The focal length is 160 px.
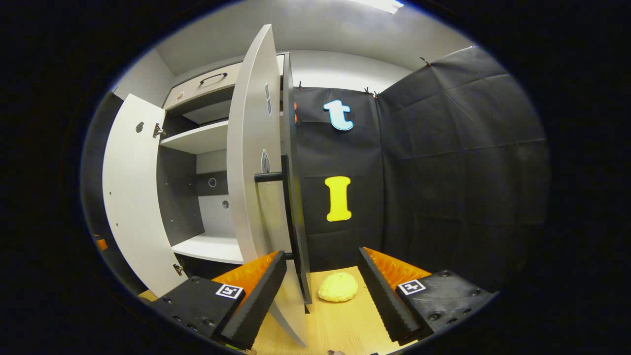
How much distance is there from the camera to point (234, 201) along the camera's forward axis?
11.0 cm

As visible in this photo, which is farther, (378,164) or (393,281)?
(378,164)

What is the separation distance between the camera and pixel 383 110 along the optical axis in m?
0.99

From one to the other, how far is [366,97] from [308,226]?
1223 mm

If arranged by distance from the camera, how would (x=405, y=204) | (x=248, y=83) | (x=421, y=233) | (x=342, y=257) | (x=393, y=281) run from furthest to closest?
(x=342, y=257) → (x=405, y=204) → (x=421, y=233) → (x=248, y=83) → (x=393, y=281)

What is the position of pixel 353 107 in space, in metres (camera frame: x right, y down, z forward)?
(0.281, -0.645, 1.061)

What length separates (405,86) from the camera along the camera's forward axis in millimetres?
730

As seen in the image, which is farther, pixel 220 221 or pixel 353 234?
pixel 353 234

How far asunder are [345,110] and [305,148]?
45.2cm

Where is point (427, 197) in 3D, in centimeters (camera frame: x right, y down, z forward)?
(57.7, 9.5, 67.7)

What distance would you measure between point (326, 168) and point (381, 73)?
4.732ft

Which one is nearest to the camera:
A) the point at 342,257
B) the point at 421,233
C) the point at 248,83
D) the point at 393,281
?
the point at 393,281

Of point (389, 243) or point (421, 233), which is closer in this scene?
point (421, 233)

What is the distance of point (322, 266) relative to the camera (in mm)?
947

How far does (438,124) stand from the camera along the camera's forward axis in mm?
578

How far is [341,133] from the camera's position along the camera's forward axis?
1017 millimetres

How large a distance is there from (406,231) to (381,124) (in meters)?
0.85

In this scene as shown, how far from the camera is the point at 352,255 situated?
0.97 metres

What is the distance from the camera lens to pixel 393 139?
3.005 feet

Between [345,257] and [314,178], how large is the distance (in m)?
0.65

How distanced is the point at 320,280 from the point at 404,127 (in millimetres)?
1099

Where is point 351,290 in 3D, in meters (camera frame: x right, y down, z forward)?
(0.145, 0.517, 0.498)

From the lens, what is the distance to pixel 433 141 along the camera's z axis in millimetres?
627
